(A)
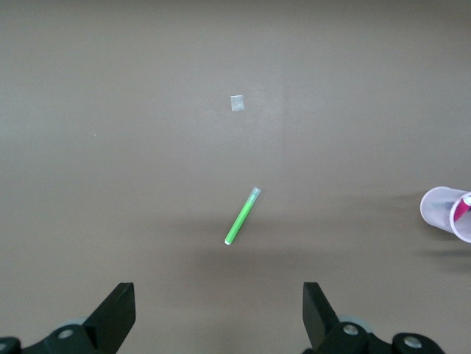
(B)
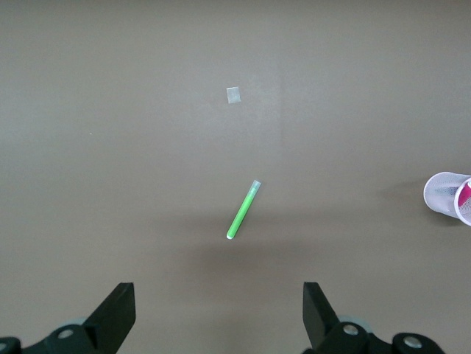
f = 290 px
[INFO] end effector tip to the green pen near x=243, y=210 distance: 415 millimeters.
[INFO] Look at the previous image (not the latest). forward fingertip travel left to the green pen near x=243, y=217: 419 millimeters.
